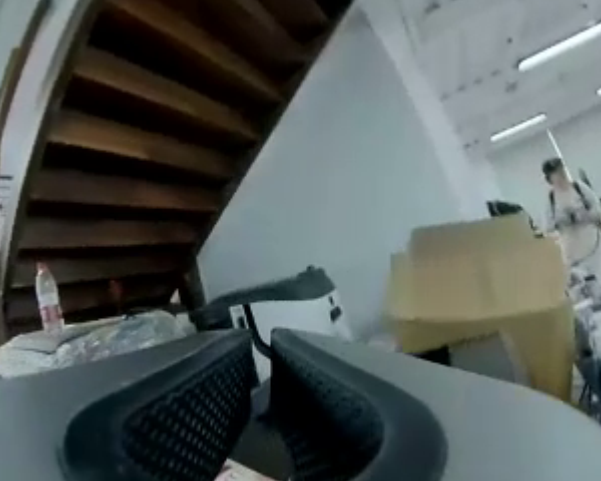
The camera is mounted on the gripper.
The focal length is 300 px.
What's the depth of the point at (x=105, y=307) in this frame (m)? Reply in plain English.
The scene depth at the point at (x=105, y=307) is 1.67 m.
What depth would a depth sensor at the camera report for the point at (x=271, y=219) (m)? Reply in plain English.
The point at (x=271, y=219) has a depth from the camera of 1.84 m.
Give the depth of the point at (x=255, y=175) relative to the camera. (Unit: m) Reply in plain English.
Seen from the camera, the point at (x=255, y=175) lies at a depth of 1.84 m.
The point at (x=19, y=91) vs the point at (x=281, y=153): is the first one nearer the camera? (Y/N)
Y
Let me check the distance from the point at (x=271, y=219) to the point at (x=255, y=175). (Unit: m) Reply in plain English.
A straight line from the point at (x=271, y=219) to the point at (x=255, y=175) would be 0.30 m long.
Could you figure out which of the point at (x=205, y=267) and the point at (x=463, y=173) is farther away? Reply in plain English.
Of the point at (x=205, y=267) and the point at (x=463, y=173), the more remote from the camera is the point at (x=205, y=267).
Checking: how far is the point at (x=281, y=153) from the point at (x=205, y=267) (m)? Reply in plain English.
A string stretched from the point at (x=281, y=153) to the point at (x=205, y=267) would measure 0.97 m.
